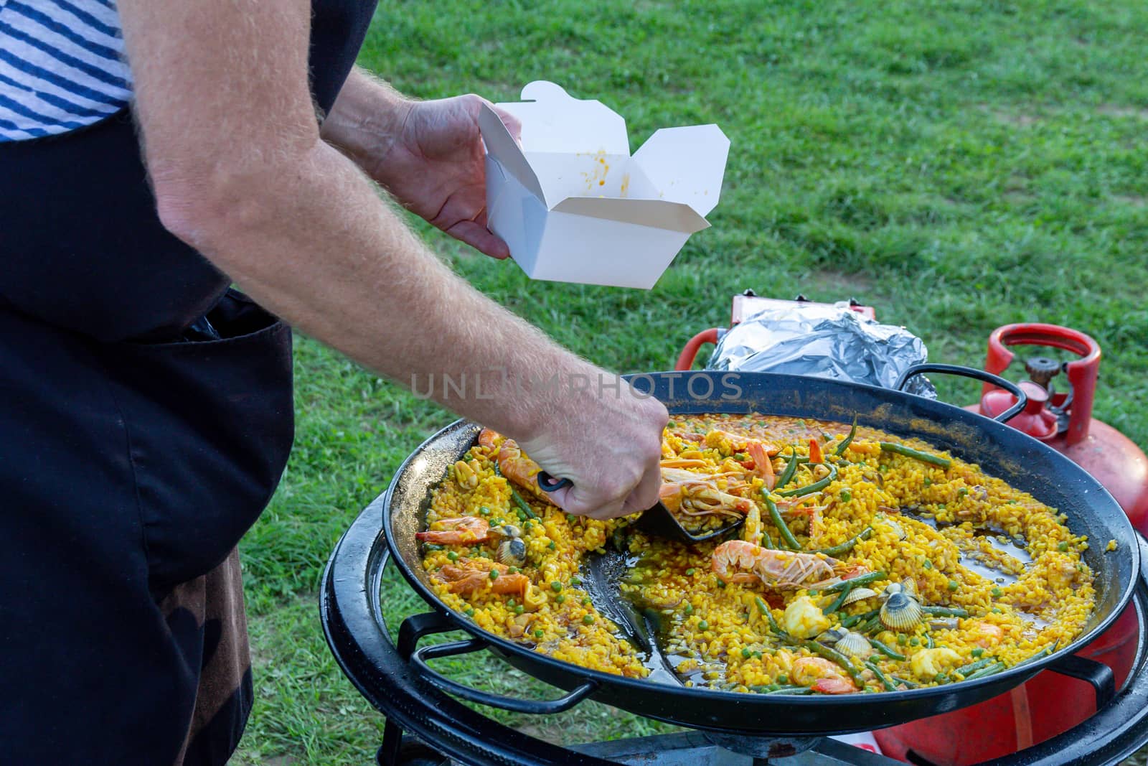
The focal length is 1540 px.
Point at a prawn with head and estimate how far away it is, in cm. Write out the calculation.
Position in the image: (778, 566)
Edges: (712, 559), (862, 573)
Apparent size = sqrt((862 - 712)^2 + (573 - 559)^2) = 151 px
Physical size: about 12.3 cm
Distance = focal length * physical size / apparent size = 1540 * 12.3 / 151 = 125.4 cm
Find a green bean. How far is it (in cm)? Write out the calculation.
Position in the image: (915, 454)
Edges: (878, 442), (951, 464)
Apparent size = sqrt((951 - 878)^2 + (464 - 442)^2) = 76 px
Physical size: about 7.1 cm
Distance = focal length * physical size / apparent size = 1540 * 7.1 / 76 = 143.9 cm
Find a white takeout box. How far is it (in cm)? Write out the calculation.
Position in the image: (596, 189)
Edges: (488, 170), (711, 209)
Apparent size = sqrt((711 - 488)^2 + (209 - 170)^2) = 226 px
Physical size: about 18.9 cm
Distance = focal length * physical size / apparent size = 1540 * 18.9 / 226 = 128.8 cm
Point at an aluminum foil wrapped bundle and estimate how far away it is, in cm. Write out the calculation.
Position in the image: (824, 346)
Edges: (722, 339), (927, 357)
Apparent size = sqrt((927 - 722)^2 + (357 - 339)^2) = 206 px
Physical size: about 24.2 cm
Distance = focal length * physical size / apparent size = 1540 * 24.2 / 206 = 180.9 cm
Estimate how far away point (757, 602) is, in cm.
124.7
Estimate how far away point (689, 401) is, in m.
1.554
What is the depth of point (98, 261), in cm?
108.9
